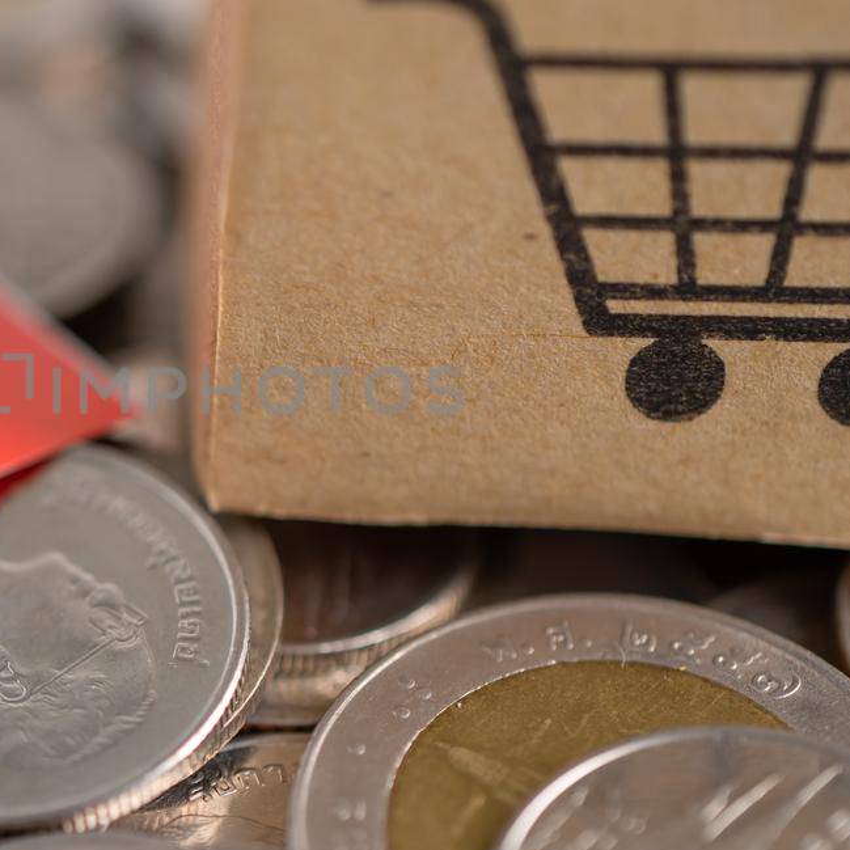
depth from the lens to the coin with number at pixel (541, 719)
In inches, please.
About 4.1 inches.
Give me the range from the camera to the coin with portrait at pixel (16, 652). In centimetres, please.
About 10.6 centimetres.
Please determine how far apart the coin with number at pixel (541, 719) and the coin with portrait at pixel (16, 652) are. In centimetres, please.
It's about 2.1 centimetres.
